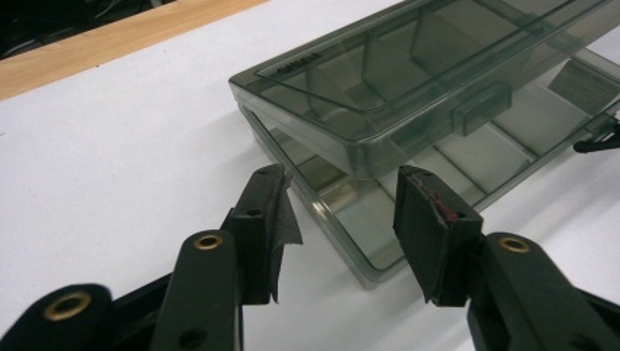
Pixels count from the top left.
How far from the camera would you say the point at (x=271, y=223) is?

Approximately 8.2 cm.

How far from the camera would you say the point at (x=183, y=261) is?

Approximately 6.4 cm.

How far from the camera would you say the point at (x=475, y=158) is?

Approximately 20.3 cm.

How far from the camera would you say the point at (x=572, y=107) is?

Approximately 21.4 cm.

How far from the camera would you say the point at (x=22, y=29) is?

Approximately 140.8 cm.

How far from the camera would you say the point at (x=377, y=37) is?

Approximately 21.9 cm.

